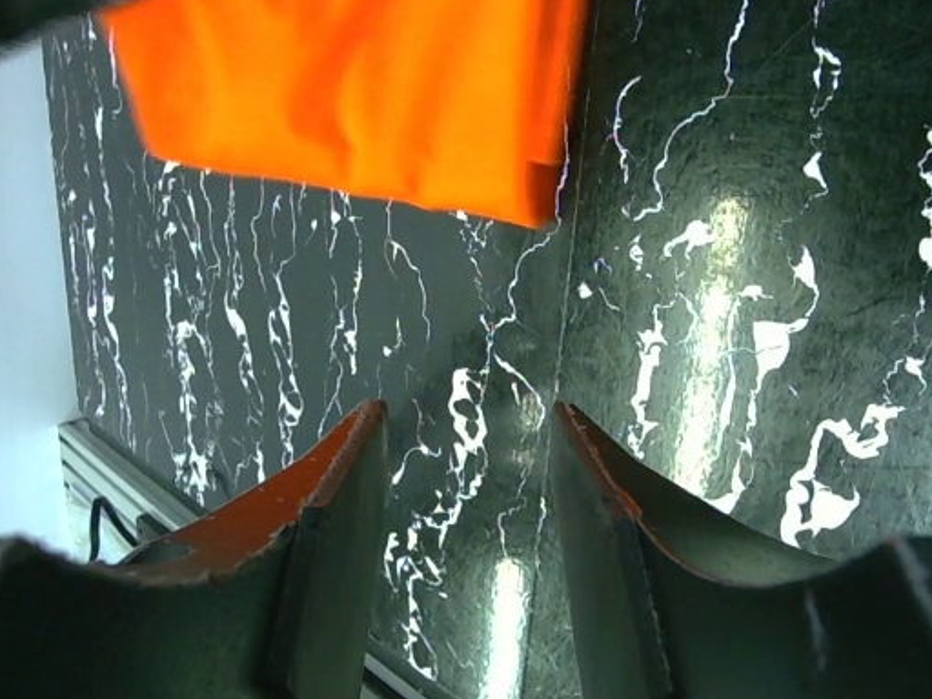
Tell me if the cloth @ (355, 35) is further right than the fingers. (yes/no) no
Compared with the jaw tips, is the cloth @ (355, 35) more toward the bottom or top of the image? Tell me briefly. The cloth @ (355, 35) is closer to the top edge than the jaw tips.
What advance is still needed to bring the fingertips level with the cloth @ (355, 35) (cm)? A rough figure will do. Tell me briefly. The cloth @ (355, 35) lies ahead of the gripper tips, along the gripper axis, by 22cm.
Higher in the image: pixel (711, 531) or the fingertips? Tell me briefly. In the image, the fingertips appear higher than pixel (711, 531).
